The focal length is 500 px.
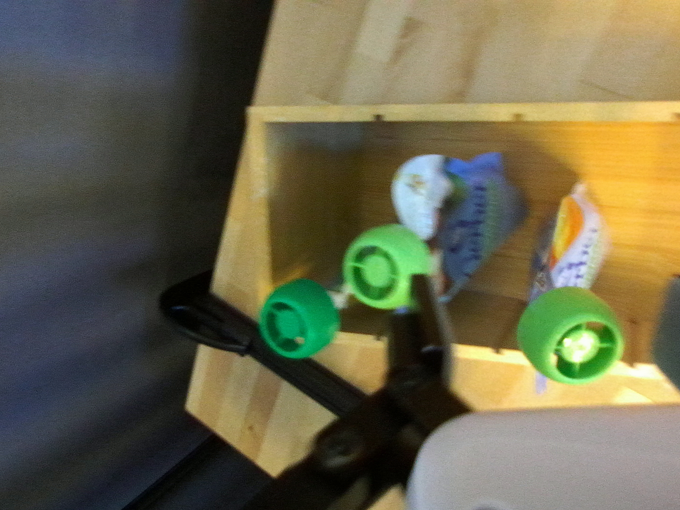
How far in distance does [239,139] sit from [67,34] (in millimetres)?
236

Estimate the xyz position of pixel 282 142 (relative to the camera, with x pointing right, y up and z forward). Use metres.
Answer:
(-0.031, 0.060, 0.267)

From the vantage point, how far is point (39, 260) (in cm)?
47.4

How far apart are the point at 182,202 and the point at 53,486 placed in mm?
392

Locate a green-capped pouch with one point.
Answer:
[578,236]

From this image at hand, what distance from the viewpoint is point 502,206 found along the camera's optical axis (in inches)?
10.05

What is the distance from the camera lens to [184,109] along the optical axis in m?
0.534

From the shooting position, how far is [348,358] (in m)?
0.410

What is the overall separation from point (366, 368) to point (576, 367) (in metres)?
0.233

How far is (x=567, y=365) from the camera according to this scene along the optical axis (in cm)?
18.8

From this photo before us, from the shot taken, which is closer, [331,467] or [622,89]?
[331,467]

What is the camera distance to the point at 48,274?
488mm

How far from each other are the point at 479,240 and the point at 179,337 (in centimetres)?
56.5

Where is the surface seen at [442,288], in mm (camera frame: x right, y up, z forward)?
(45, -15, 221)

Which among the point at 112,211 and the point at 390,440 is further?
the point at 112,211

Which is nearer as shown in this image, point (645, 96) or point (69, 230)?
point (645, 96)

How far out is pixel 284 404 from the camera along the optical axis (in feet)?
1.522

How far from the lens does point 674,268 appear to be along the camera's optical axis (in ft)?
0.896
